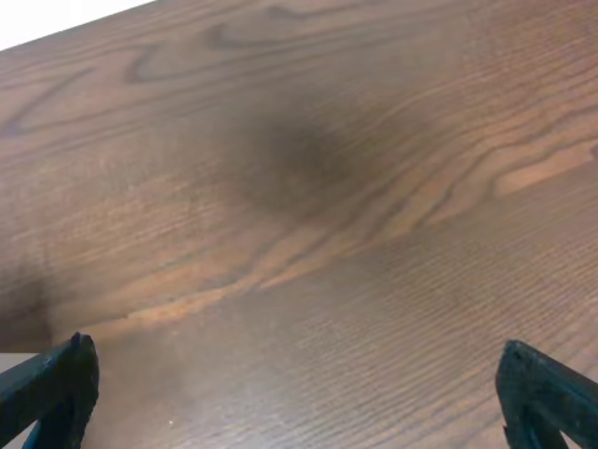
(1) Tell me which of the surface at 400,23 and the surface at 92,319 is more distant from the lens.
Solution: The surface at 400,23
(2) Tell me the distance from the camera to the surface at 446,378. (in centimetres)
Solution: 31.1 centimetres
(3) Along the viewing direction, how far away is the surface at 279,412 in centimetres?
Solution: 30.9 centimetres
